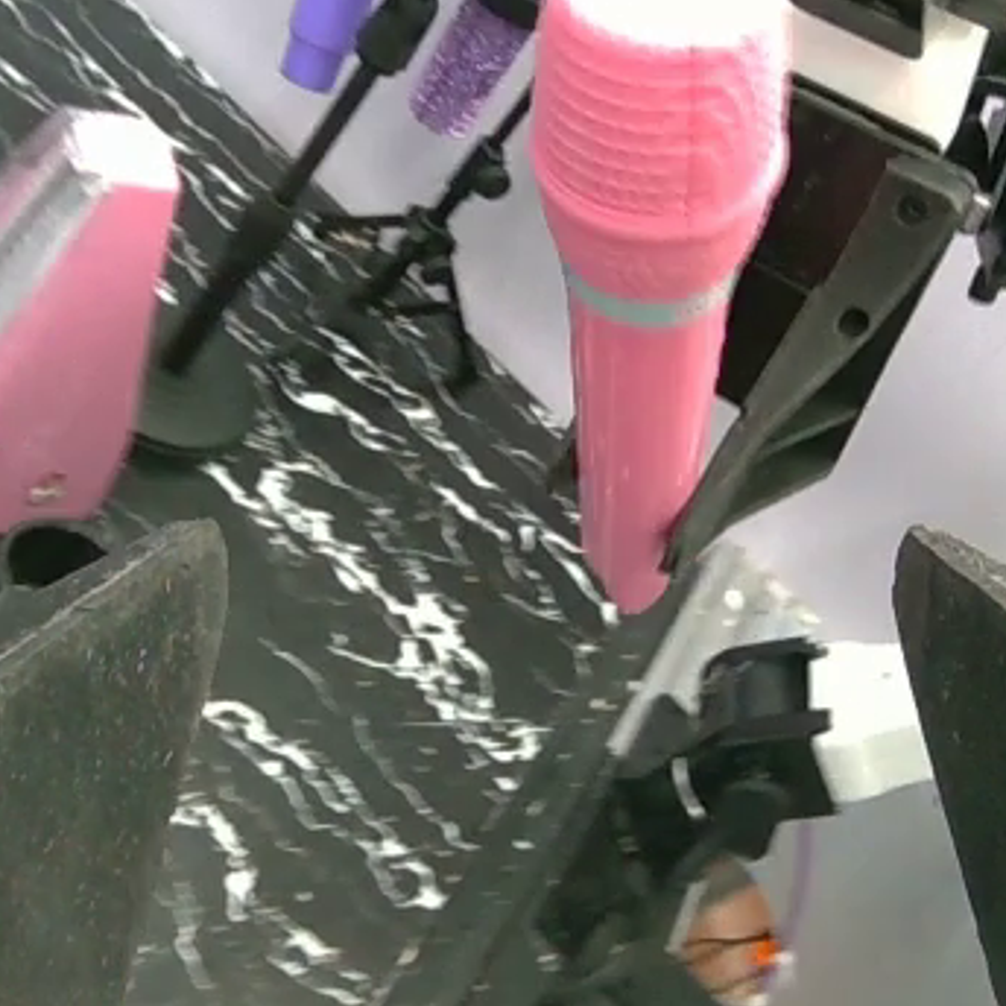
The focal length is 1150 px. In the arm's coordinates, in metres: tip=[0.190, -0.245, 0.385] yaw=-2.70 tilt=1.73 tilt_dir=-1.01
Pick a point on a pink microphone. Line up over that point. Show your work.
Pink microphone: at (662, 36)
Where the gripper would land: below the picture
Offset right in the picture: about -0.015 m
Offset up in the picture: about 0.061 m
Picture right, in the arm's axes = (cos(yaw), sin(yaw)) = (cos(-2.70), sin(-2.70)) = (-0.904, -0.427)
Picture up, in the arm's axes = (-sin(yaw), cos(yaw)) = (0.427, -0.904)
Move = offset right * picture right + offset up * picture up = -0.015 * (-0.904, -0.427) + 0.061 * (0.427, -0.904) = (0.040, -0.049) m
Target = tip + move = (0.190, -0.245) + (0.040, -0.049) = (0.230, -0.294) m
Length of the move = sqrt(0.040^2 + (-0.049)^2) = 0.063 m
Lined up already (within 0.02 m)? 0.063 >= 0.02, so no
